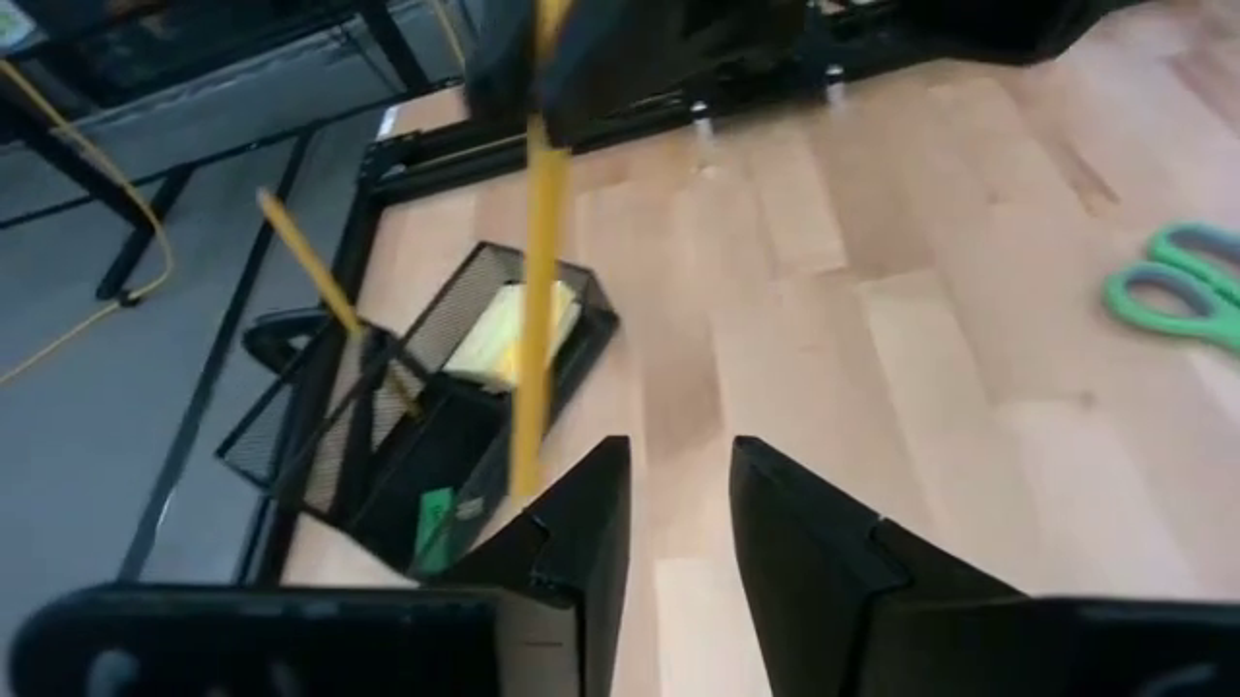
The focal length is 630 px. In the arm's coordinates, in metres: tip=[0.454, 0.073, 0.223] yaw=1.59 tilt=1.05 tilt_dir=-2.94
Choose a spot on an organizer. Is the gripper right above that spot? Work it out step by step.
Organizer: at (419, 419)
Going straight down, the gripper lands: below the picture
Offset right in the picture ≈ -0.203 m
Offset up in the picture ≈ 0.159 m
Picture right, in the arm's axes = (cos(yaw), sin(yaw)) = (cos(1.59), sin(1.59)) = (-0.019, 1.000)
Picture up, in the arm's axes = (-sin(yaw), cos(yaw)) = (-1.000, -0.019)
Move = offset right · picture right + offset up · picture up = -0.203 · (-0.019, 1.000) + 0.159 · (-1.000, -0.019) = (-0.155, -0.206) m
Target = tip + move = (0.454, 0.073) + (-0.155, -0.206) = (0.299, -0.133) m
Distance to move = √((-0.155)² + (-0.206)²) = 0.258 m
Lined up (within 0.02 m)? 0.258 ≥ 0.02, so no
